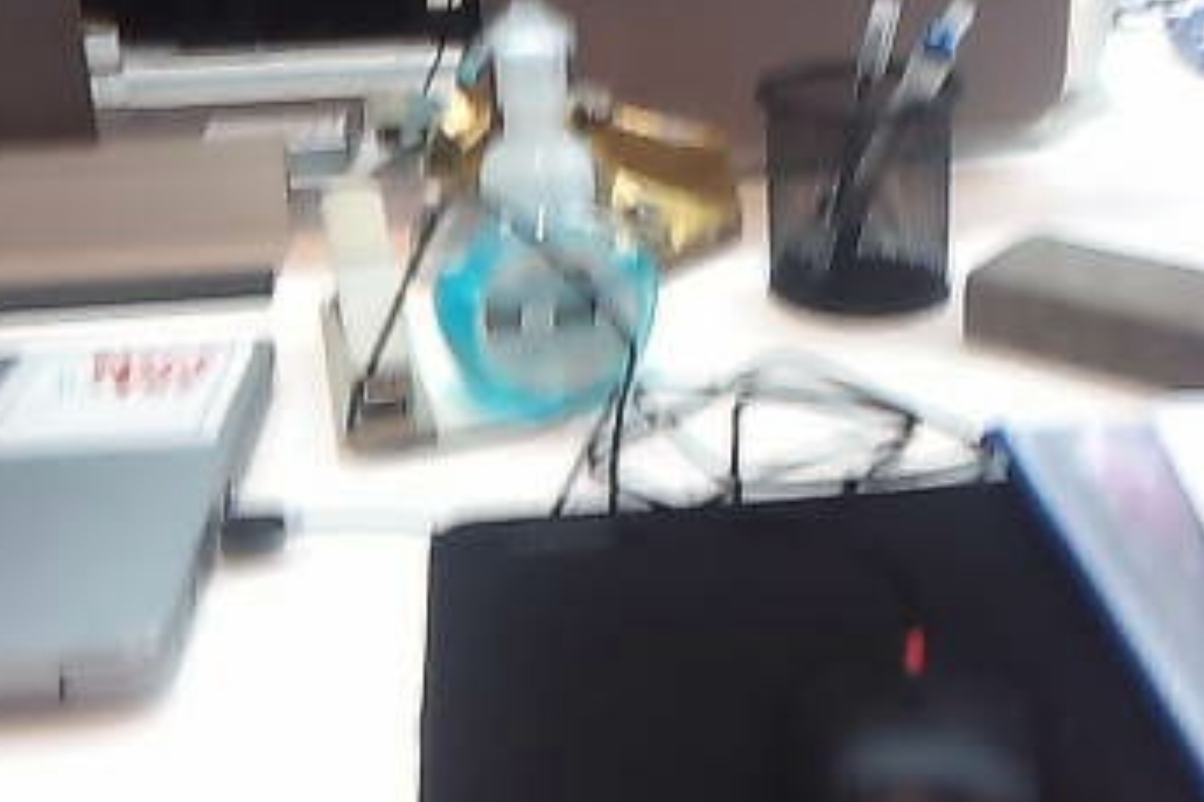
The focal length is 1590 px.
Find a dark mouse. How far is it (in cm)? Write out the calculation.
Location: (911, 768)
Edge pixels: (782, 800), (1037, 800)
Size in the image = 1037 − 782 = 255 px
True size ≈ 5.9 cm
Distance from the camera = focal length × true size ÷ size in the image = 1590 × 5.9 ÷ 255 = 36.8 cm
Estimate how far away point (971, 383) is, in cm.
64.6
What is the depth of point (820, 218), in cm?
71.4
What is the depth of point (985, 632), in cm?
47.4
